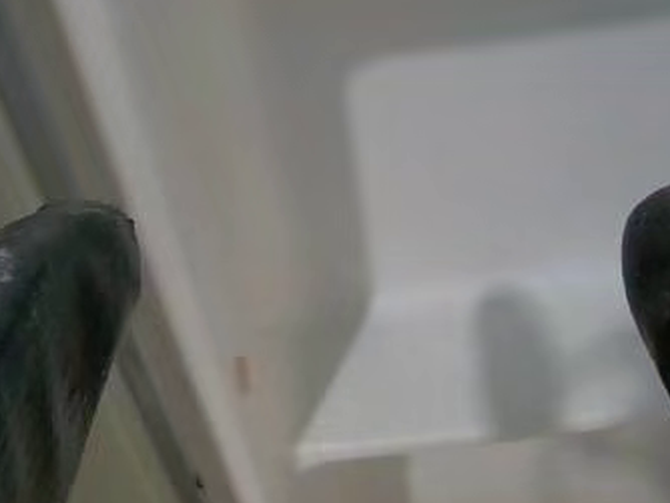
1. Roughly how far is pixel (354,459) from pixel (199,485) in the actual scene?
Straight line: 178 mm.
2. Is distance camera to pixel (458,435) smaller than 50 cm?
Yes
